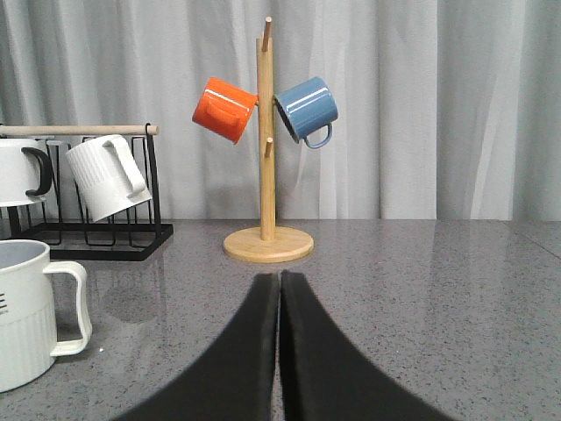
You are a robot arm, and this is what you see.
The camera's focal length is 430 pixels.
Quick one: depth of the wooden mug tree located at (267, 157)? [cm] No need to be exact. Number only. 63
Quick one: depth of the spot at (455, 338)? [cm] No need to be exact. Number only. 40
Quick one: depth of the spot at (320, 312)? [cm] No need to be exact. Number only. 9
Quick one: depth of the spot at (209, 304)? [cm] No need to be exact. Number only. 46
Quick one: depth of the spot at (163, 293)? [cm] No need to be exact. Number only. 49
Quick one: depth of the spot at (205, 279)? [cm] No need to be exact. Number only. 53
